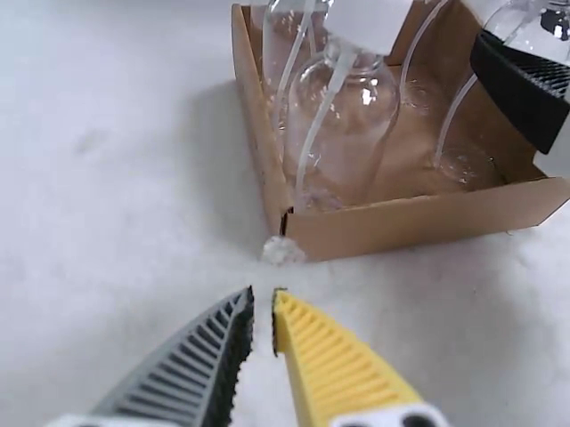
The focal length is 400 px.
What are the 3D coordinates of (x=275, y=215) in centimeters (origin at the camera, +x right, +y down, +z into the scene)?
(-0.4, 0.0, 18.2)

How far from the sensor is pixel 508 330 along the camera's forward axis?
0.191 m

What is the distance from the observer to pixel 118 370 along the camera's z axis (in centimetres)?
17.1

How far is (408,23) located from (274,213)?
0.181m

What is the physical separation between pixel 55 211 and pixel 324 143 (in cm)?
15.1

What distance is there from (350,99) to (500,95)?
0.066 metres

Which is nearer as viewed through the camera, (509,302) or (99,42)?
(509,302)

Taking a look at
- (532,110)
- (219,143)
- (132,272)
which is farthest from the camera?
(219,143)

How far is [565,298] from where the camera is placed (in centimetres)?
20.2

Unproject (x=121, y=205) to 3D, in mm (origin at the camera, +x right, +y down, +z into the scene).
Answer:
(-89, -5, 219)

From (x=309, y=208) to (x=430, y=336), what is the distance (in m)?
0.085

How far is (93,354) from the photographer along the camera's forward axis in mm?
174

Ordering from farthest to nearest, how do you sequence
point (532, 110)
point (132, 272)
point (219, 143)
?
1. point (219, 143)
2. point (132, 272)
3. point (532, 110)

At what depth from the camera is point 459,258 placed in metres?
0.212

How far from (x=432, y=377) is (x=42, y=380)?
0.166 metres

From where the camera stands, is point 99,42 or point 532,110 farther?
point 99,42

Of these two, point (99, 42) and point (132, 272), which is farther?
point (99, 42)

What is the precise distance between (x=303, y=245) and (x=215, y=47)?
191mm

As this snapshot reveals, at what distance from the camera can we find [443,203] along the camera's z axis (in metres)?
0.179

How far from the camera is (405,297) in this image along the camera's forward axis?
0.198m

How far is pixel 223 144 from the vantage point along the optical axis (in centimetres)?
24.8

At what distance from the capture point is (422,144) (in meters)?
0.254

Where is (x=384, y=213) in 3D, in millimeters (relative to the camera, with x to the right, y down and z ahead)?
(43, 0, 176)
